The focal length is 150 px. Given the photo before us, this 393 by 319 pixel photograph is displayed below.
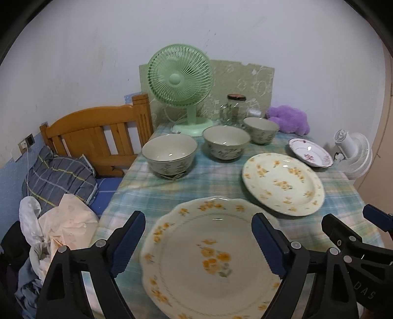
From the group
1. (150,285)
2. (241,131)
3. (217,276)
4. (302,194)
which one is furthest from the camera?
(241,131)

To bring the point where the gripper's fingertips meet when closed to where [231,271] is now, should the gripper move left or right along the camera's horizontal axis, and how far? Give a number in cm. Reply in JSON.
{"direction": "right", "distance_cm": 4.8}

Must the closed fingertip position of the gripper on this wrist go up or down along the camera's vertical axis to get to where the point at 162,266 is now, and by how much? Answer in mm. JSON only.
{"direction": "down", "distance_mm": 101}

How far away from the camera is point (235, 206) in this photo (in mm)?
248

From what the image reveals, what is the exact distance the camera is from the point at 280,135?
1.816ft

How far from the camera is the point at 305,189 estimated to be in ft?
0.957

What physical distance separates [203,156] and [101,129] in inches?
24.77

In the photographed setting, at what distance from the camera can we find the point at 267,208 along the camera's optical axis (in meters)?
0.275

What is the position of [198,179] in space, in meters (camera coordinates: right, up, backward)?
(0.001, -0.020, -0.347)

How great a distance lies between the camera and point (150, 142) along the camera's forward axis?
351mm

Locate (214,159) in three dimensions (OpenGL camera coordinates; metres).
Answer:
(0.043, 0.030, -0.411)

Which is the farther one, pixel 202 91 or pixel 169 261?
pixel 202 91

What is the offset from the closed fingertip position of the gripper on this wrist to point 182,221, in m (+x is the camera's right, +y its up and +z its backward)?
(-0.026, -0.047, -0.105)

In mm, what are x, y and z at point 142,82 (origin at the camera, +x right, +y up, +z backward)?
(-248, 398, -556)

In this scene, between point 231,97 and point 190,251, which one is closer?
point 190,251

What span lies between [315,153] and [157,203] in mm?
543

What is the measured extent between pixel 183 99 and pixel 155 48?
33.0 cm

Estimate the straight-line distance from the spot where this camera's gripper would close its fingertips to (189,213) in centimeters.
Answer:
12.0

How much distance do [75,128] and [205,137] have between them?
0.820 meters

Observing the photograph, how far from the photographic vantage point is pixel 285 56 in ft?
1.433

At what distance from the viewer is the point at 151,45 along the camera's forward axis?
0.451 m

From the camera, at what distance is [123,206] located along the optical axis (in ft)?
0.927

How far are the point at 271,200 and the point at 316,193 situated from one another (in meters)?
0.125

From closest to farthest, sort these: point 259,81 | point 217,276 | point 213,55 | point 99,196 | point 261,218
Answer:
1. point 261,218
2. point 217,276
3. point 213,55
4. point 259,81
5. point 99,196

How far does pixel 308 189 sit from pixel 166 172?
0.331m

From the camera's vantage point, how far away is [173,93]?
0.406 meters

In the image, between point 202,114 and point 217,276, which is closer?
point 217,276
